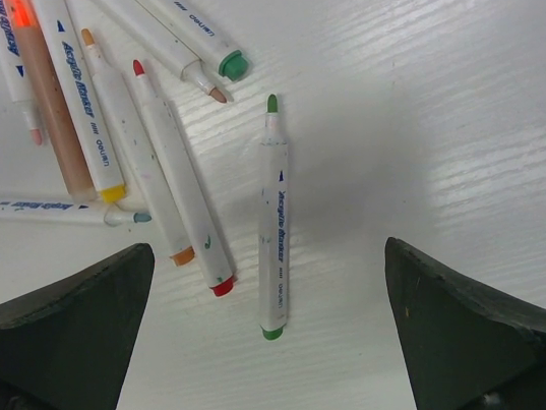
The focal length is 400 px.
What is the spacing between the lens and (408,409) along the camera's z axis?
200mm

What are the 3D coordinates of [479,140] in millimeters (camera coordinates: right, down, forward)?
(83, -26, 159)

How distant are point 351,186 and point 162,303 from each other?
4.52 inches

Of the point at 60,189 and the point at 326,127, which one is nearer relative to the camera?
the point at 326,127

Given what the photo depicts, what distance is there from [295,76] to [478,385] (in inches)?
5.04

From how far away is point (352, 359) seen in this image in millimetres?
198

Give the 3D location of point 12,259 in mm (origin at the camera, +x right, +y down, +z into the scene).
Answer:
(-142, 30, 221)

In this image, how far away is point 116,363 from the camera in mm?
118

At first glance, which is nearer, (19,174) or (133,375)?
(19,174)

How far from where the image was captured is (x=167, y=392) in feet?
0.743

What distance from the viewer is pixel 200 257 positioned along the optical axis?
0.191 m

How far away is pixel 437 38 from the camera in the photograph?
151 mm

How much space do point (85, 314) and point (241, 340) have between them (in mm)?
119

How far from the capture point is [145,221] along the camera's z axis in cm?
19.4

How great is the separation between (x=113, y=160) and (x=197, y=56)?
6.3 centimetres

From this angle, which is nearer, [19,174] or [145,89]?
[145,89]

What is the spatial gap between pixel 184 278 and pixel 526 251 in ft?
0.515

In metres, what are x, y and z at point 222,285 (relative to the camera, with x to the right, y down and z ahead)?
(-0.024, 0.038, 0.193)

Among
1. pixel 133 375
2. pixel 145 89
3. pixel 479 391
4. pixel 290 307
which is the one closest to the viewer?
pixel 479 391

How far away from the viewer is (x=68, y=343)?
9.2 centimetres

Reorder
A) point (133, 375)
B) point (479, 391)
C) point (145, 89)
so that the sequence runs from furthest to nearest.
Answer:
point (133, 375) → point (145, 89) → point (479, 391)

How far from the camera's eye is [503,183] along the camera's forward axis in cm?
16.1

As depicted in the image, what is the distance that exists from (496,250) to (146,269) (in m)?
0.143
